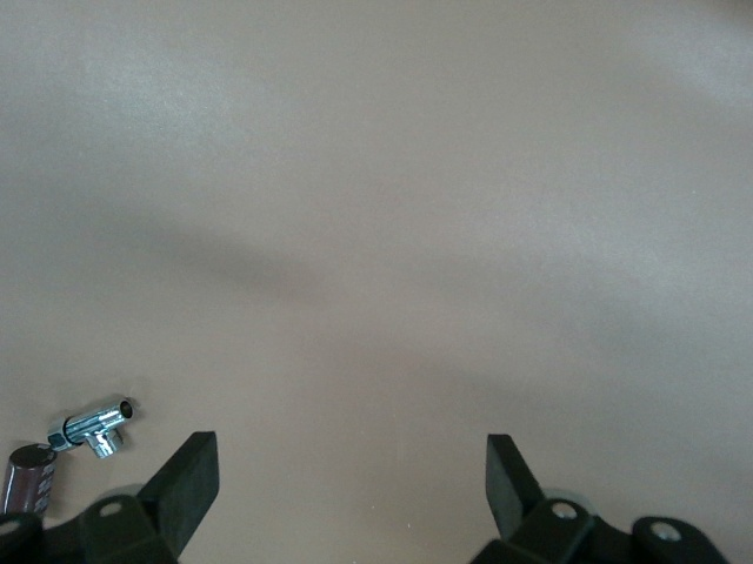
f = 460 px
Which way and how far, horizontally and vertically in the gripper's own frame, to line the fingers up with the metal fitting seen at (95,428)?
206 mm to the left, 61 mm down
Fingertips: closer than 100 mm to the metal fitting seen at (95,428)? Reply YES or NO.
NO
